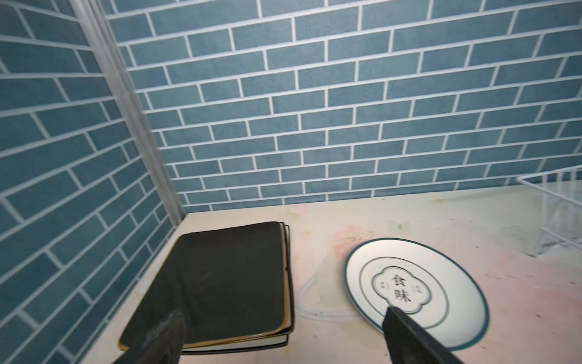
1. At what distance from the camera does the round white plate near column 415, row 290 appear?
Somewhere near 31.2 centimetres.
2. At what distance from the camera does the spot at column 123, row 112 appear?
Somewhere near 46.3 centimetres.
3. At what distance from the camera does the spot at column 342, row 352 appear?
Somewhere near 25.7 centimetres.
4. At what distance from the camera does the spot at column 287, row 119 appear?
Somewhere near 48.0 centimetres.
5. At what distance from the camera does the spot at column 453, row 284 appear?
Somewhere near 31.2 centimetres.
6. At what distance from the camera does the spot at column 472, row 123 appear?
Somewhere near 46.8 centimetres.
